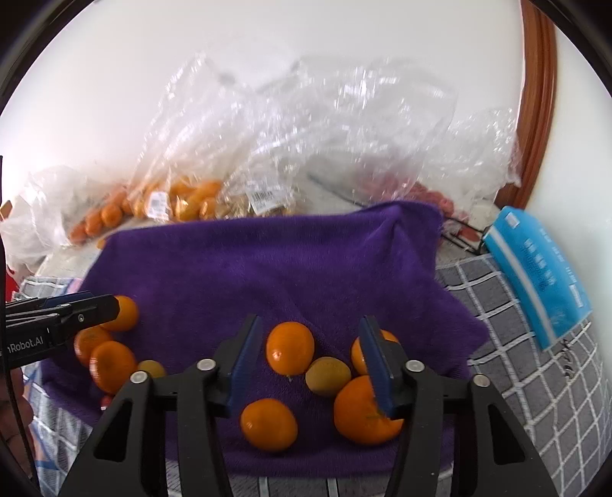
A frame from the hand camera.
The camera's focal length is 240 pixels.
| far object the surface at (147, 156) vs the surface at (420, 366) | the surface at (147, 156) |
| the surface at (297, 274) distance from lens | 21.4 centimeters |
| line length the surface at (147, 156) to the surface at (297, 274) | 27.2 centimeters |
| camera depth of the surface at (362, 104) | 17.5 centimeters |
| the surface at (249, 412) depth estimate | 10.9 centimeters |
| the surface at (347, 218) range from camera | 22.7 centimeters |
